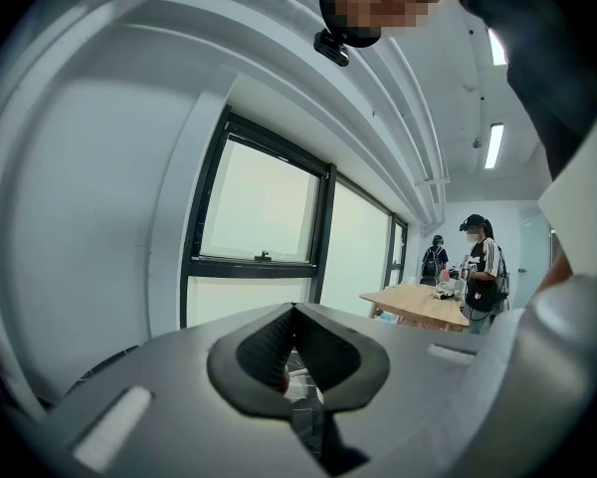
(1) Looking at this photo, what's the depth of the spot at pixel (288, 207)?
[1] 195.3 cm
[2] 55.2 cm
[3] 103.8 cm
Solution: [3]
(2) Which is farther out, the spot at pixel (333, 187) or the spot at pixel (157, 212)?
[1] the spot at pixel (157, 212)
[2] the spot at pixel (333, 187)
Solution: [2]
(3) how far away is the wooden table at (423, 303) from the camera in this shot
[1] 95.2 cm
[2] 166.2 cm
[3] 290.0 cm
Solution: [1]
(4) Work out how far the spot at pixel (337, 140) is from the camera's viewpoint.
[1] 51.9 cm
[2] 85.3 cm
[3] 31.6 cm
Solution: [2]
(5) Estimate the true distance between the spot at pixel (192, 271) and the wooden table at (423, 303).
[1] 101.7 cm
[2] 157.2 cm
Solution: [2]
